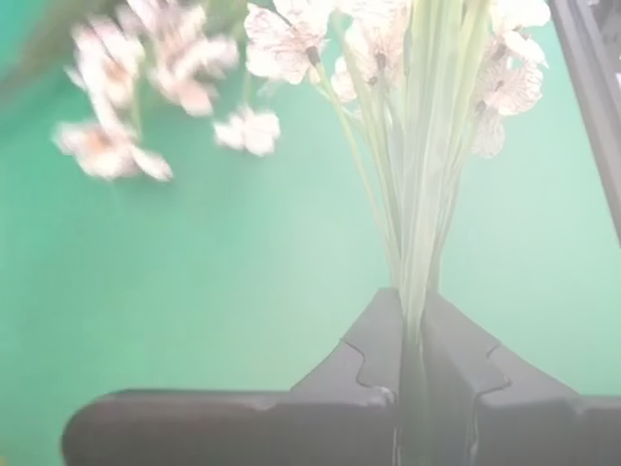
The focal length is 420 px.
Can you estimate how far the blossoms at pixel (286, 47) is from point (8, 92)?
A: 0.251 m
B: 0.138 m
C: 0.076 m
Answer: A: 0.251 m
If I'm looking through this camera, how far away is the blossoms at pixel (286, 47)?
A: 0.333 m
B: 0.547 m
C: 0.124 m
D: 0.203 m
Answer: C: 0.124 m
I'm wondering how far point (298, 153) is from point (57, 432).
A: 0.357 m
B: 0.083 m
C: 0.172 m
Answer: C: 0.172 m
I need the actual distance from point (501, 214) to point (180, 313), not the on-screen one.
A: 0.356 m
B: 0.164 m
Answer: B: 0.164 m
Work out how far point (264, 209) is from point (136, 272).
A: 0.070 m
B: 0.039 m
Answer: A: 0.070 m
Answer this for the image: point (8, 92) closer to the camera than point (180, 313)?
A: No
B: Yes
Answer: A: No
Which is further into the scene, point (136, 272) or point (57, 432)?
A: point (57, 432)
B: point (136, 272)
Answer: B: point (136, 272)
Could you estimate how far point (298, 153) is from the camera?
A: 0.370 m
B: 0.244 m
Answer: B: 0.244 m
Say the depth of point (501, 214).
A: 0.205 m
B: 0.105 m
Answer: A: 0.205 m
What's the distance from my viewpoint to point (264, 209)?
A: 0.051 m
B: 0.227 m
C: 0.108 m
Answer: B: 0.227 m
